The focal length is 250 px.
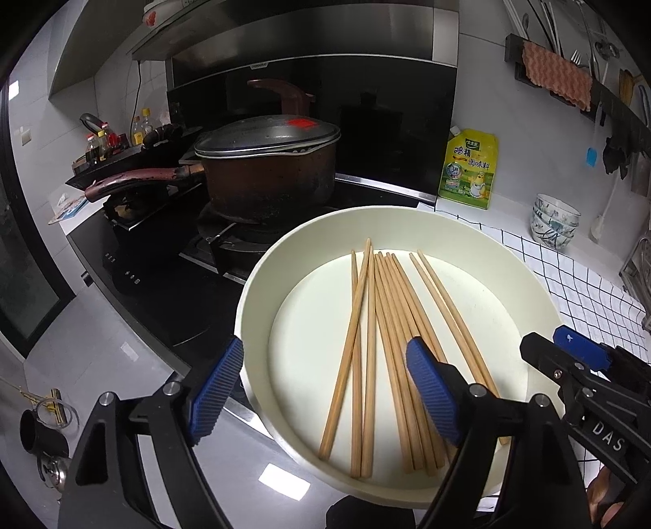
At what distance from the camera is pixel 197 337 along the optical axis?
23.8 cm

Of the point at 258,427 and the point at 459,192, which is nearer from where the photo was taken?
the point at 258,427

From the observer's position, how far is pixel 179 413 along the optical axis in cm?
6.2

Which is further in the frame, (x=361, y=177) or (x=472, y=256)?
(x=361, y=177)

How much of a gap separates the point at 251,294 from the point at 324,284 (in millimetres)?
97

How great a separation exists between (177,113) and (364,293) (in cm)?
86.2

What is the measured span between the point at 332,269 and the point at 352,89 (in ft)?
1.292

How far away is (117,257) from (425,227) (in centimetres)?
51.2

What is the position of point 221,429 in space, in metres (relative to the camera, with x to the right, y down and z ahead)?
(-0.091, 0.137, 0.173)

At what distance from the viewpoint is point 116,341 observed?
8.78 inches

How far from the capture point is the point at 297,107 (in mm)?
295

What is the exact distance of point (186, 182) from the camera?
261 millimetres

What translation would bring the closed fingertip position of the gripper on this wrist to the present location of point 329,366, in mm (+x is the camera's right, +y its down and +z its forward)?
(4, 42, 64)

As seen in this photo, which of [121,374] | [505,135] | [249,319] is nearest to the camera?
[249,319]

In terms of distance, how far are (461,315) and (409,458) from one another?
0.511ft

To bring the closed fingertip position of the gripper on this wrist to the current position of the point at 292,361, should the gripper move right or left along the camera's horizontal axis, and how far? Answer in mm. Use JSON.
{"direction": "left", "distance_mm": 27}

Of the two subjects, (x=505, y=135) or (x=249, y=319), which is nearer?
(x=249, y=319)

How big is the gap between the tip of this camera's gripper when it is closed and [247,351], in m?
0.058

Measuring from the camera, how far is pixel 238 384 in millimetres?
202

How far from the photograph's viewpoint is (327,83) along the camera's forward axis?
0.415 m

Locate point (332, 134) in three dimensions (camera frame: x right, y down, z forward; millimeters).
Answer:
(8, -162, 261)

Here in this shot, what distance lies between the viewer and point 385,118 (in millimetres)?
422

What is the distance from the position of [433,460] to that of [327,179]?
0.313 meters

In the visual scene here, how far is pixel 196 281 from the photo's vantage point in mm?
301

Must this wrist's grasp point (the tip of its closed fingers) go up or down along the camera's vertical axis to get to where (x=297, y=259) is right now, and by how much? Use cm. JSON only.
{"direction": "up", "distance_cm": 4.8}

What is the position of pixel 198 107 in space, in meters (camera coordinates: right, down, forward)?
(-0.389, -0.507, 0.565)

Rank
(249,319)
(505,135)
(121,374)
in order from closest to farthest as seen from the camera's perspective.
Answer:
(249,319) → (121,374) → (505,135)
